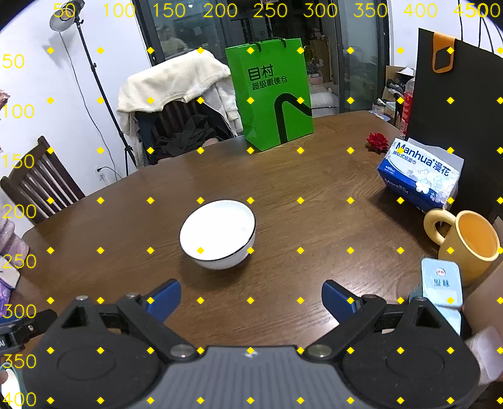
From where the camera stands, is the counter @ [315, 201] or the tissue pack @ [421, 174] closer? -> In this photo, of the counter @ [315, 201] and the tissue pack @ [421, 174], the one closer to the camera is the tissue pack.
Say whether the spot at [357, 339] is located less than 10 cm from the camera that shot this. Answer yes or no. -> Yes.
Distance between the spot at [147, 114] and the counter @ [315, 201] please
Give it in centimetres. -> The actual distance between the spot at [147, 114] and the counter @ [315, 201] is close to 113.1 cm.
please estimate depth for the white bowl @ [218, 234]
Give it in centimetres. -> Seen from the camera, the white bowl @ [218, 234] lies at a depth of 38.7 cm.
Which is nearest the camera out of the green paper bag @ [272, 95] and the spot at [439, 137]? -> When the green paper bag @ [272, 95] and the spot at [439, 137] are compared by distance to the camera, the closer is the spot at [439, 137].
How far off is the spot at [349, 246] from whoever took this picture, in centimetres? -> The spot at [349, 246] has a depth from the camera of 34.9 cm.
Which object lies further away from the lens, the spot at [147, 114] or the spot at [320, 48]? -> Between the spot at [320, 48] and the spot at [147, 114], the one that lies farther from the camera is the spot at [320, 48].
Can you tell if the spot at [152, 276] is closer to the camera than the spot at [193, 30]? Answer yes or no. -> Yes.
